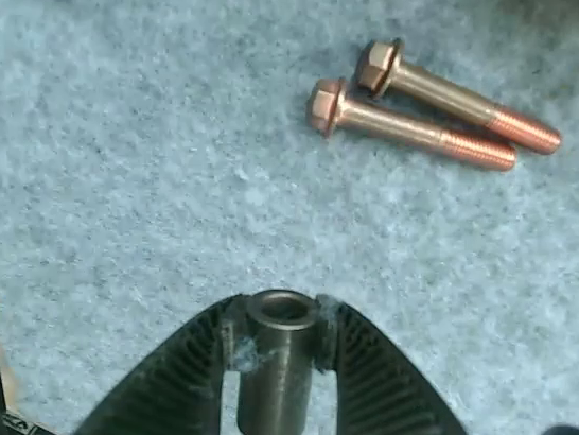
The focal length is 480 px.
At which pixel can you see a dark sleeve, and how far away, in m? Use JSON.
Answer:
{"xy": [276, 379], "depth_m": 0.112}

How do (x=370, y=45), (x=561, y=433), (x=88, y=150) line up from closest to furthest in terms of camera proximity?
(x=370, y=45)
(x=88, y=150)
(x=561, y=433)

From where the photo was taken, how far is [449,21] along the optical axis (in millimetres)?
156

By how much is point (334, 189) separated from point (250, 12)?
67mm

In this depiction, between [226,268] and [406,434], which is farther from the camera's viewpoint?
[226,268]

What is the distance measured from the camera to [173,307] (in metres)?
0.20

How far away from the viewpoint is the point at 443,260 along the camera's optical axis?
18.4 cm

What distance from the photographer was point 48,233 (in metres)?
0.19

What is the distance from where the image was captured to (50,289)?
0.20 m

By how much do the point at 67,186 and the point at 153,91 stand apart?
1.95 inches

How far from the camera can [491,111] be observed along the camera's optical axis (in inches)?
6.16

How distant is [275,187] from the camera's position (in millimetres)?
178

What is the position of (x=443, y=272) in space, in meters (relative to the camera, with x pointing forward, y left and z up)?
(0.186, -0.061, -0.021)

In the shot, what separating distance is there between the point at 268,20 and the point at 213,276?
9.7 centimetres

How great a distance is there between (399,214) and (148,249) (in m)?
0.10

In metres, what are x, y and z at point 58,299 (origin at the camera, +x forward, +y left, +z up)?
(0.199, 0.094, -0.033)

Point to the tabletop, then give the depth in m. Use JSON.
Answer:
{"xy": [116, 176], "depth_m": 0.180}

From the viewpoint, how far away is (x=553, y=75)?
0.16 m

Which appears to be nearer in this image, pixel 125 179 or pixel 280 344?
pixel 280 344
